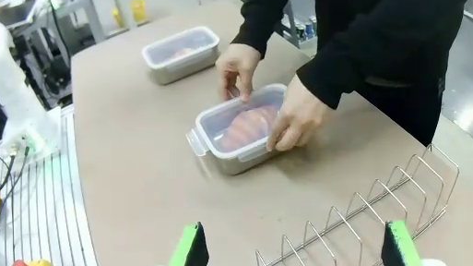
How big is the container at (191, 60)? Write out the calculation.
Real span ≈ 18.6 cm
Edge pixels: (149, 68), (219, 40)
Span in the image = √((219 − 149)² + (68 − 40)²) = 75 px
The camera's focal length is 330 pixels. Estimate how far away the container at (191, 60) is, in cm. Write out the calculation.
Distance from the camera = focal length × real span / span in the image = 330 × 18.6 / 75 = 81.8 cm
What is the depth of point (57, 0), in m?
1.885
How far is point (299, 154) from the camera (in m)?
0.600
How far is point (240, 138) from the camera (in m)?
0.598
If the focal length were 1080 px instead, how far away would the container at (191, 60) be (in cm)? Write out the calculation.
Distance from the camera = focal length × real span / span in the image = 1080 × 18.6 / 75 = 267.8 cm
